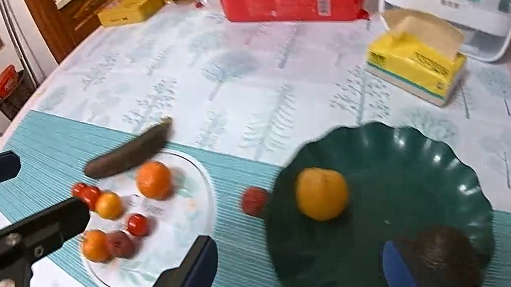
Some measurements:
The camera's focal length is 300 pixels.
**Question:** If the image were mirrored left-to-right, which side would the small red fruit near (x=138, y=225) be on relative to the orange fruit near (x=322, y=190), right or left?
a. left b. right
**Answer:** b.

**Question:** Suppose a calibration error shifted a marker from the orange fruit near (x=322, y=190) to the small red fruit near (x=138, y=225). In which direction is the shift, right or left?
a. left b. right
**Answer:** a.

